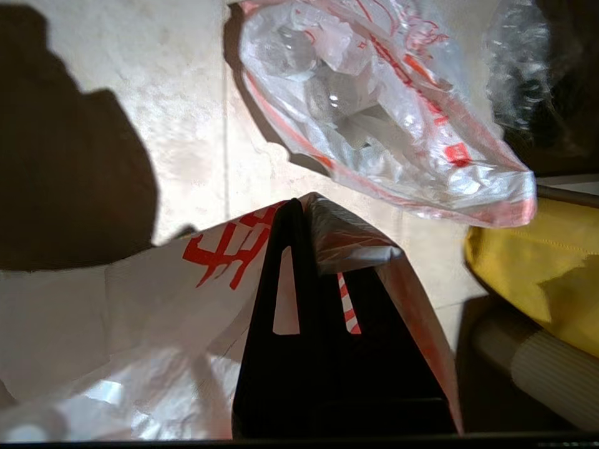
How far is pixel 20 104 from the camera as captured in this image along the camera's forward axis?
41.5cm

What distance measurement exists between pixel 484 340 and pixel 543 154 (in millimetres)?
352

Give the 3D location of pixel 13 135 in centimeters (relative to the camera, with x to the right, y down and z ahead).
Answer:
(-31.1, -9.8, 41.9)

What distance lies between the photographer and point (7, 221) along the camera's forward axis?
0.435m

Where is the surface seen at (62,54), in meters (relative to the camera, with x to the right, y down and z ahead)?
(-0.257, -0.184, 0.422)

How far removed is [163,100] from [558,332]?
697mm

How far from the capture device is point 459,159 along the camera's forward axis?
42.0cm

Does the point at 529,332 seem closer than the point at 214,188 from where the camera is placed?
No

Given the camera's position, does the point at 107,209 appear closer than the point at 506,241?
Yes

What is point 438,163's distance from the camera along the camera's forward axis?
1.380 feet

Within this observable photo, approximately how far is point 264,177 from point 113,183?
19.7cm

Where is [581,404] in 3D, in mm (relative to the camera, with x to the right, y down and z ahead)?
(425, 272, 637)

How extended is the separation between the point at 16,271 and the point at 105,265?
99mm

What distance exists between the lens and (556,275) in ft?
2.116

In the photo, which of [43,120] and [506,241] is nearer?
[43,120]

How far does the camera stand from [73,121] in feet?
1.448

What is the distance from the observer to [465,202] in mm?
418

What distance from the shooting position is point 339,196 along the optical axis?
24.38 inches

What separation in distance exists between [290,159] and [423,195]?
210 mm

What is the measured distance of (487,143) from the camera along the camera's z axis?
0.415 metres

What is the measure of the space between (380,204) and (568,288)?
307 millimetres
